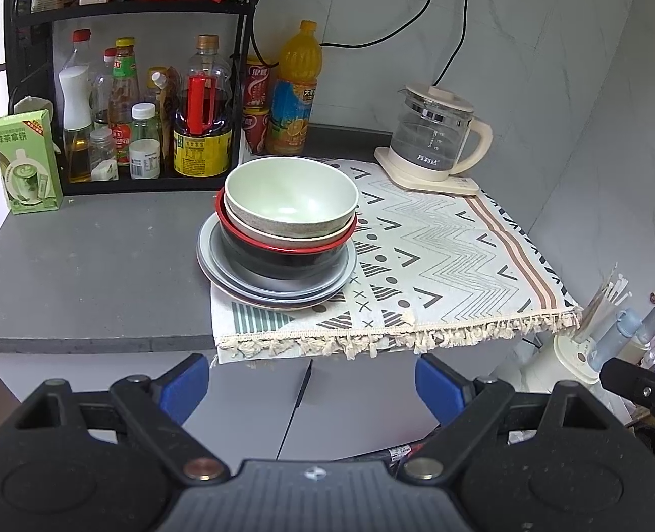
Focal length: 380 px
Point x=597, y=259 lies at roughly 0.999 m from the camera.
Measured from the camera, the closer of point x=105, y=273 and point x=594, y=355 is point x=105, y=273.
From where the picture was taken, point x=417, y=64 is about 0.733 m away.
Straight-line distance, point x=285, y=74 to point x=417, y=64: 0.319 m.
